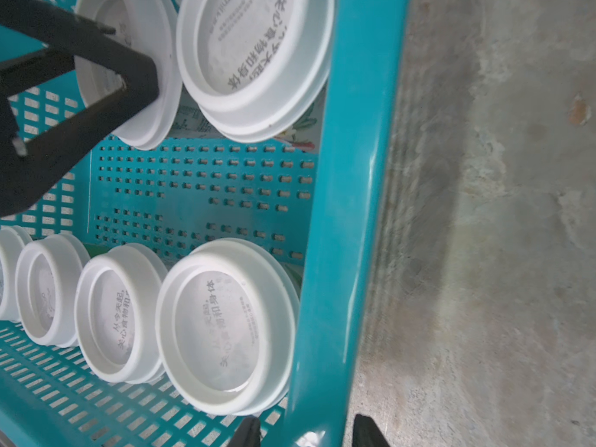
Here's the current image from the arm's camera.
In this photo, is the yogurt cup at (227, 302) on the right or the left side of the gripper?
=> Left.
Quick question: up or down in the image to get the gripper away from the yogurt cup at (227, 302)?
=> Down.
If the robot picked up the teal basket at (120, 443), which way would it have to carry it in the image to reach the yogurt cup at (227, 302), down or up?
=> Up.
